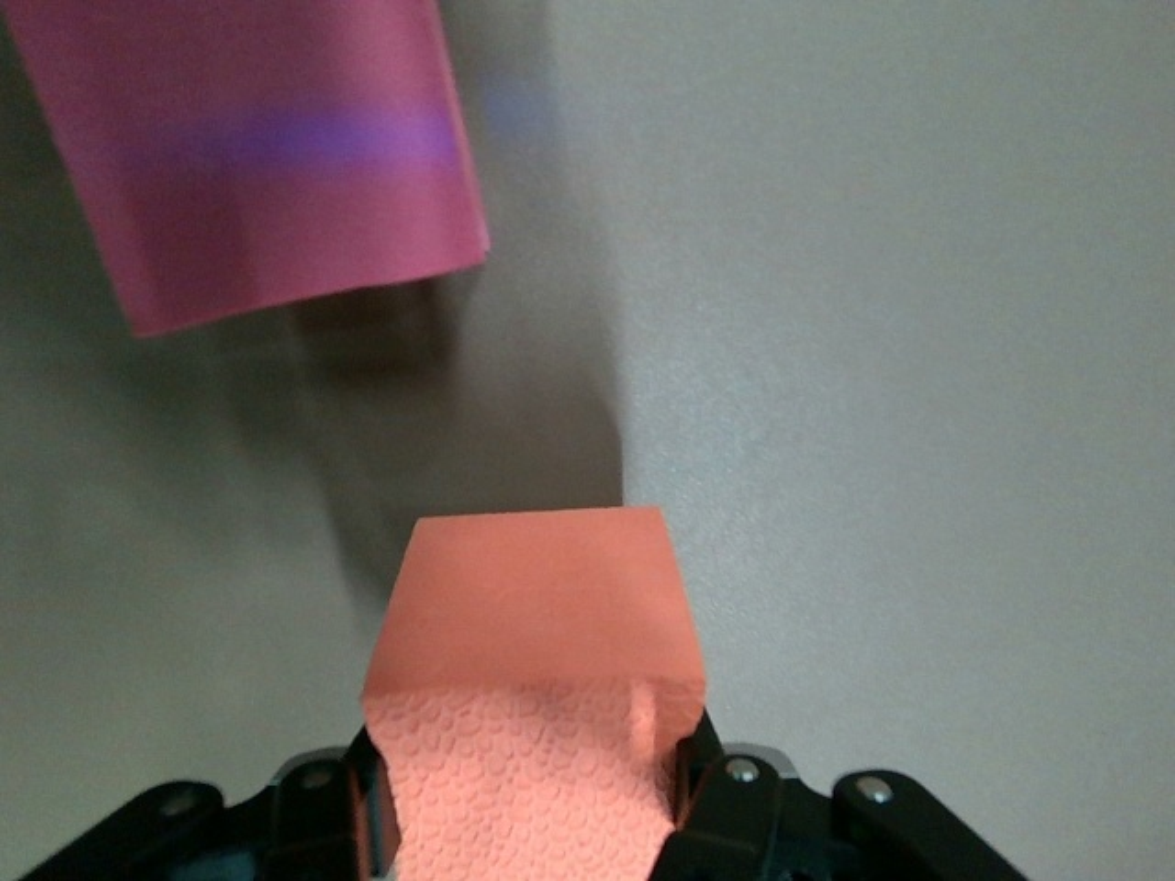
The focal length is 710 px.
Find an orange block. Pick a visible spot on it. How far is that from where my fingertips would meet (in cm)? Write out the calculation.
Where the fingertips would meet: pixel (545, 701), depth ≈ 16.4 cm
Orange block: pixel (537, 687), depth ≈ 11.7 cm
Ahead = object depth - fingertip depth = 11.7 - 16.4 = -4.7 cm
Right of the fingertips ≈ 0.2 cm
Down from the fingertips ≈ -1.9 cm
Straight-line distance = √(ahead² + right² + down²) = √((-4.7)² + 0.2² + (-1.9)²) = 5.1 cm
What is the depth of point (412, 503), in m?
0.191
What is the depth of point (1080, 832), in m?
0.256
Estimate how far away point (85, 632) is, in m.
0.191
